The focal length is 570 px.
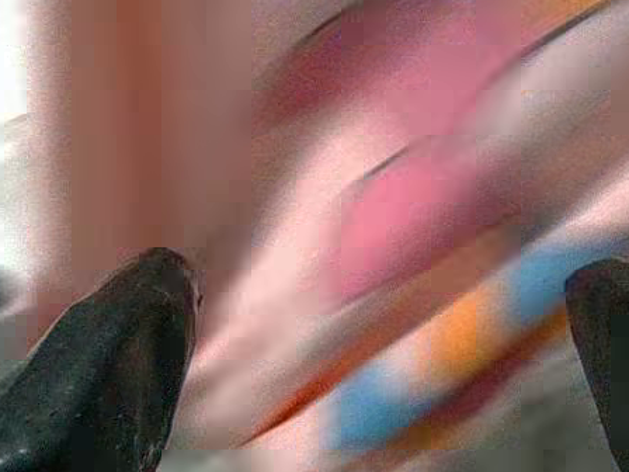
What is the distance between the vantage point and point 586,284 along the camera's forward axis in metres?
0.09

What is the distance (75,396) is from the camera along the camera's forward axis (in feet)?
0.20

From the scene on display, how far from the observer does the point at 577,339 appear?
0.10m

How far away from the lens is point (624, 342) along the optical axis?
3.20 inches

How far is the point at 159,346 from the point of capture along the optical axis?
0.08m

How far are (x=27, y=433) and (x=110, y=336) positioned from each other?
14mm

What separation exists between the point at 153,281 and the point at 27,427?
0.095ft

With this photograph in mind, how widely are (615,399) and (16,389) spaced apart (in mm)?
84

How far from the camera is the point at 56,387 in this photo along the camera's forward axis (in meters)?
0.06

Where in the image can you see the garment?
(410,204)

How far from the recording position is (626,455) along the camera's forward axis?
0.09 meters

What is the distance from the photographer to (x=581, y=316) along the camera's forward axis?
0.10 m

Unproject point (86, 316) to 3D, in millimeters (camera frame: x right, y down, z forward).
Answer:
(-29, 10, 73)

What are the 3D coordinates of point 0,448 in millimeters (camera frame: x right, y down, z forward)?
(-30, 21, 56)
